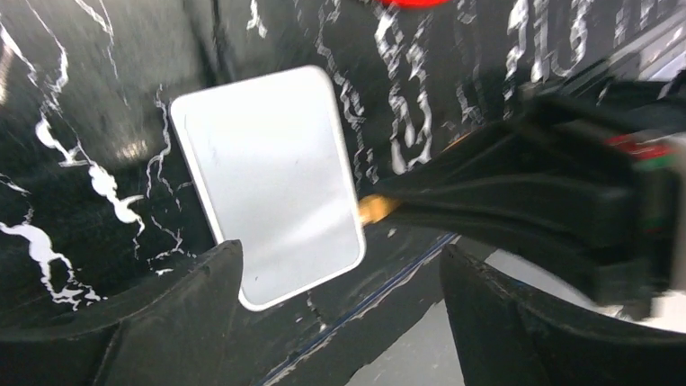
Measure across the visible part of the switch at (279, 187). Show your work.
Physical span ≈ 7.4 cm
Endpoints: (203, 207), (350, 170)
Span in the image = √((350 − 203)² + (207 − 170)²) = 152 px
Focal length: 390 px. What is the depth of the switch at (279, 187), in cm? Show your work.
Distance = focal length × physical span ÷ span in the image = 390 × 7.4 ÷ 152 = 19.0 cm
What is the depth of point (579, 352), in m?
0.062
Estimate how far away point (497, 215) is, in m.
0.178
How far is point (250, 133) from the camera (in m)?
0.175
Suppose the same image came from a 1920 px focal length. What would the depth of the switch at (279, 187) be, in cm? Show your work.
Distance = focal length × physical span ÷ span in the image = 1920 × 7.4 ÷ 152 = 93.5 cm
